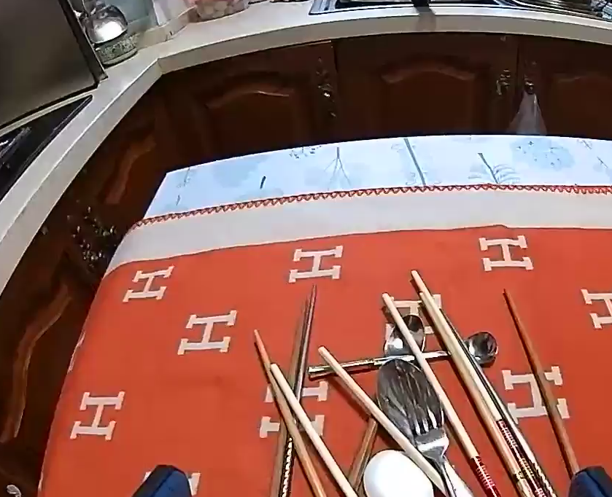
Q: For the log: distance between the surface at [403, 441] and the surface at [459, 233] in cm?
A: 22.7 cm
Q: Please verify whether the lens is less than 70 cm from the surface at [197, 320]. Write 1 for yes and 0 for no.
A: 1
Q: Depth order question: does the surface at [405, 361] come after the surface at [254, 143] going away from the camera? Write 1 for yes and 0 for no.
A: 0
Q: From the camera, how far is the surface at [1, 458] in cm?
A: 36.8 cm
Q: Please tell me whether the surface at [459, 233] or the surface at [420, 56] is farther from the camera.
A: The surface at [420, 56]
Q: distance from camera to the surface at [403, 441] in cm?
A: 25.9 cm
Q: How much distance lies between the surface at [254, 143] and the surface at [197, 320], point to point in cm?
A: 64.6 cm
